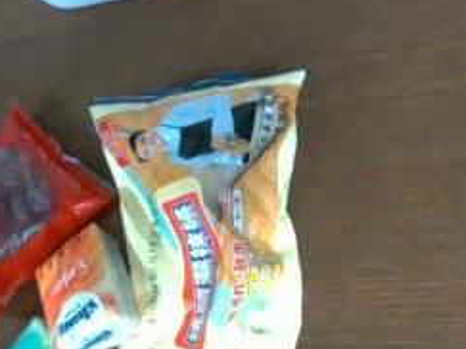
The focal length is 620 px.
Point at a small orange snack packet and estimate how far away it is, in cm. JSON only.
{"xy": [83, 275], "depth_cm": 35.0}
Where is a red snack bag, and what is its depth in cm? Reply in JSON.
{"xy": [27, 200], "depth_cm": 38.8}
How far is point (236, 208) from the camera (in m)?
0.319
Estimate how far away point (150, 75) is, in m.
0.414
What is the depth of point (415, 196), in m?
0.338
